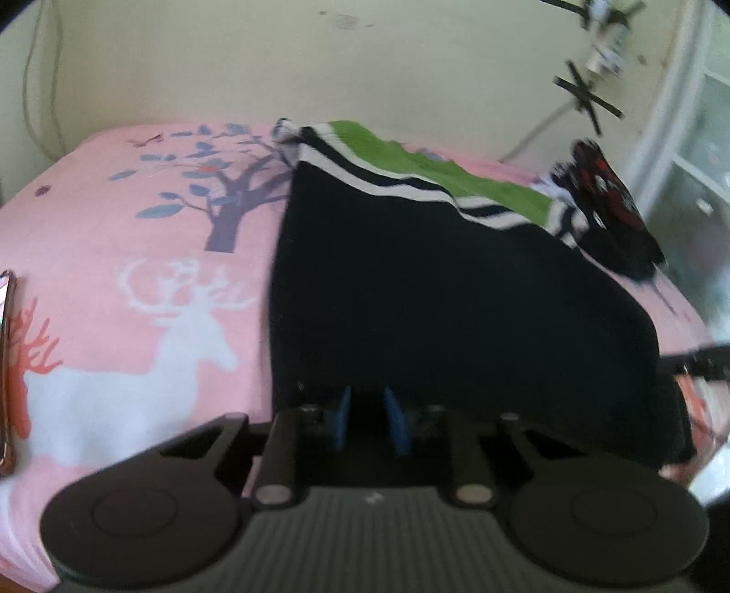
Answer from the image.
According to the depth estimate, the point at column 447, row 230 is 0.272 metres from the camera.
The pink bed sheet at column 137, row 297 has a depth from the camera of 0.167 metres.
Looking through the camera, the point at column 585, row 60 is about 0.420 metres away.
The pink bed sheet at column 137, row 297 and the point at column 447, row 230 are 0.236 metres apart.
